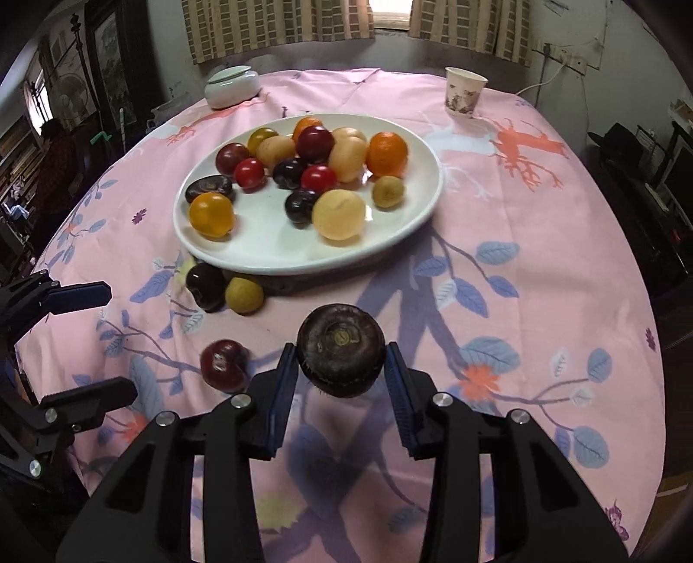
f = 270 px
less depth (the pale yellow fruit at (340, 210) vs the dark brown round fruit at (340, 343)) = dark brown round fruit
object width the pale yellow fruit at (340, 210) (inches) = 1.5
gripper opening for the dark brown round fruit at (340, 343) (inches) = 1.6
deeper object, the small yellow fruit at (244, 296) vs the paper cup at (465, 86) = paper cup
